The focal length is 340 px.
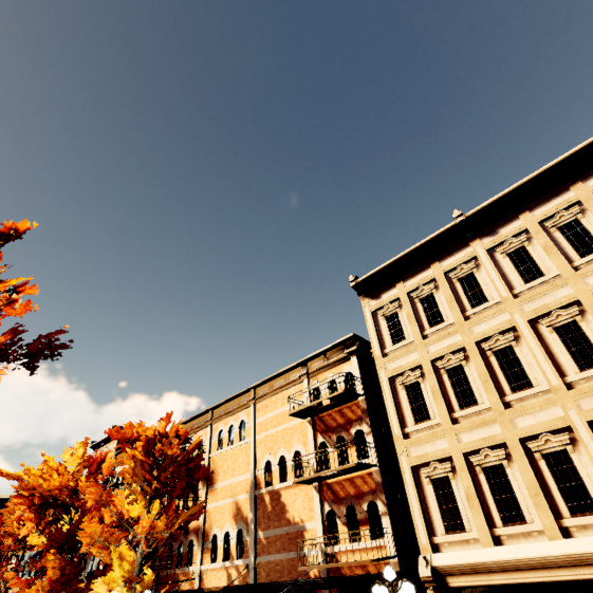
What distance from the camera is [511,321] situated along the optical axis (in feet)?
33.6

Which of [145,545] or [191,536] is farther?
[191,536]

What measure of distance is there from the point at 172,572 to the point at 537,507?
1839 cm

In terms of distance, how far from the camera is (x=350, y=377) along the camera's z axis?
553 inches

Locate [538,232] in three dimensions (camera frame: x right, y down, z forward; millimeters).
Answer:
(7967, -2111, 10672)

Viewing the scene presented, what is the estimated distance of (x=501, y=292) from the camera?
10.8 meters

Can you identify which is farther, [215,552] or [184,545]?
[184,545]

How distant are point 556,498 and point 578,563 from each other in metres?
1.27

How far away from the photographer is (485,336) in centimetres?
1066

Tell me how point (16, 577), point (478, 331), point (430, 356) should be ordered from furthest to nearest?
point (16, 577)
point (430, 356)
point (478, 331)

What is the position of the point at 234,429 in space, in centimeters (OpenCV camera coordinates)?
(-346, 752, 1948)

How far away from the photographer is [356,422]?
14.0 meters

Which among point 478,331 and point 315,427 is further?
point 315,427

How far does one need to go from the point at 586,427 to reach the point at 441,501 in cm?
443

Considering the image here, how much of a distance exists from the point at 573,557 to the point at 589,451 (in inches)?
91.1

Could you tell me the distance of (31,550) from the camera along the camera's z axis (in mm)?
28140

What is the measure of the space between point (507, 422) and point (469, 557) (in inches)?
141

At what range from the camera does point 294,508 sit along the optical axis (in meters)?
14.6

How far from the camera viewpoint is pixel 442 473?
10.2 meters

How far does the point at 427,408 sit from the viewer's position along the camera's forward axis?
11278 millimetres

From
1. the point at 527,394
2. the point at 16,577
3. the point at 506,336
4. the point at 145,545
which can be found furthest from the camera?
the point at 16,577

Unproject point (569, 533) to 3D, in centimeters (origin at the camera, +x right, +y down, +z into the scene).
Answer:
(645, 559, 780)

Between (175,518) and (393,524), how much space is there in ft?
30.0
